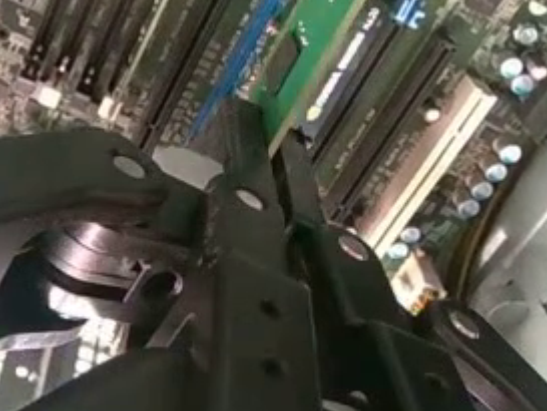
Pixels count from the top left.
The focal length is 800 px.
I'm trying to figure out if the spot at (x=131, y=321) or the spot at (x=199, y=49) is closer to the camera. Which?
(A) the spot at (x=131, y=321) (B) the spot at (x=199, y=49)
A
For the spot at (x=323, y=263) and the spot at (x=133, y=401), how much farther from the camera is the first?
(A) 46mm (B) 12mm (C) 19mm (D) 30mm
A
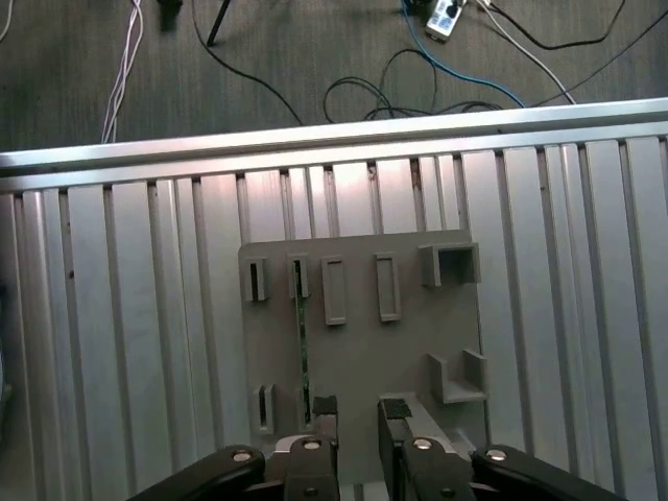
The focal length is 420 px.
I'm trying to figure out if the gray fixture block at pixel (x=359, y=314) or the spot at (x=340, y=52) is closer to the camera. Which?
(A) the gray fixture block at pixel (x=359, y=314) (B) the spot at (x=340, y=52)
A
